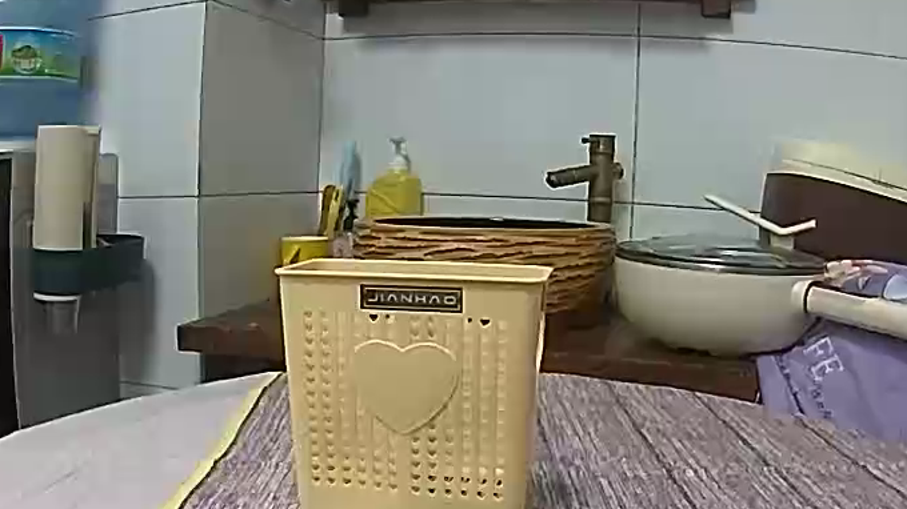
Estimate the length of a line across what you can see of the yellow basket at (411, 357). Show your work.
Physical size ≈ 13.2 cm
Edge pixels: (289, 401), (534, 412)
Size in the image = √((534 − 289)² + (412 − 401)²) = 245 px
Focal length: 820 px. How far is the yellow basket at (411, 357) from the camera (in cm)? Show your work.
Distance = focal length × physical size / size in the image = 820 × 13.2 / 245 = 44.2 cm
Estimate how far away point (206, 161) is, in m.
1.15
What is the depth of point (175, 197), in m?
1.15
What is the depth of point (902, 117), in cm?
126.6
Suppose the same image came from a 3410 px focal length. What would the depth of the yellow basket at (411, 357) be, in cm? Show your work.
Distance = focal length × physical size / size in the image = 3410 × 13.2 / 245 = 183.7 cm
